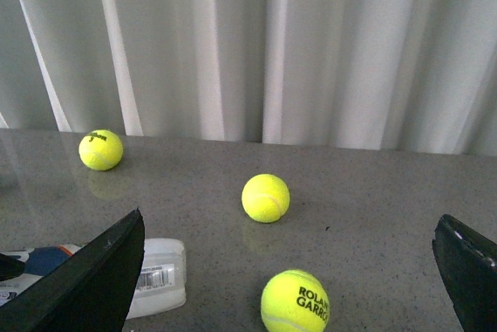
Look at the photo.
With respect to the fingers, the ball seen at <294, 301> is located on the right.
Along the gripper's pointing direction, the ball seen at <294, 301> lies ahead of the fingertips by 5.0 in.
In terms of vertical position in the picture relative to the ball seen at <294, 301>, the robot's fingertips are further up.
